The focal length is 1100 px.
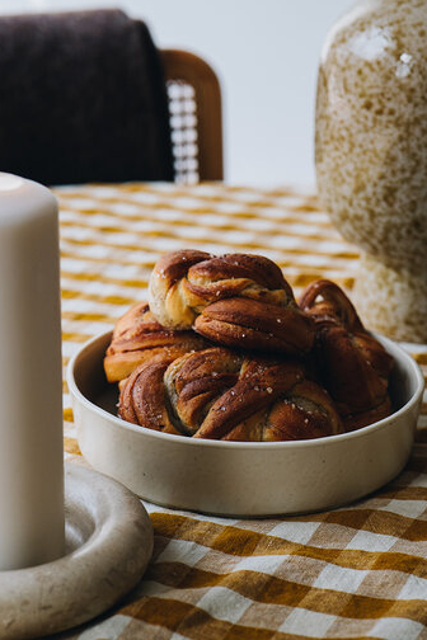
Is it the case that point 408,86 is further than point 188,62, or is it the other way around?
point 188,62

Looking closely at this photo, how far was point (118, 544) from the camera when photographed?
0.58 m

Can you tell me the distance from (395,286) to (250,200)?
1.30 feet

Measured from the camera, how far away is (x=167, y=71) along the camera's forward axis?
159 cm

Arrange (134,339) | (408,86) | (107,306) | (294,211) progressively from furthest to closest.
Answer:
(294,211)
(107,306)
(408,86)
(134,339)

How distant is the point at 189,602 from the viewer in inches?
23.1

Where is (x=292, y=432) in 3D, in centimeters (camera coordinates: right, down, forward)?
(5, 7, 66)

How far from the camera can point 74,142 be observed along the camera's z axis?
5.04ft

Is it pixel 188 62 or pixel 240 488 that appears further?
pixel 188 62

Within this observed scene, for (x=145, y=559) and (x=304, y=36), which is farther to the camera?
(x=304, y=36)

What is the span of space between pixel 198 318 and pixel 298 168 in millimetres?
2472

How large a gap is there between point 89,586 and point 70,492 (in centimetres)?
9

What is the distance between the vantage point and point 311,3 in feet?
9.58

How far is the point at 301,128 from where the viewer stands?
3.07 meters

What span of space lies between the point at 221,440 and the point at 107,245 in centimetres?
58

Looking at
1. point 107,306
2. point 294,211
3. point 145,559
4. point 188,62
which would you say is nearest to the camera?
point 145,559

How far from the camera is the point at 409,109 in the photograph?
2.91 feet

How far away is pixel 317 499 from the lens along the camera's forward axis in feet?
2.20

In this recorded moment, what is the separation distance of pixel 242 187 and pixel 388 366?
687 mm

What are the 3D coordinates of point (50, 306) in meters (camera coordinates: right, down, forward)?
(-0.08, -0.01, 0.53)

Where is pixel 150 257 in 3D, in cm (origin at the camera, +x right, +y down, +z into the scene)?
(-7, -7, 117)

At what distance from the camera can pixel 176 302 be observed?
2.27 ft

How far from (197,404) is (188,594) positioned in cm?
12
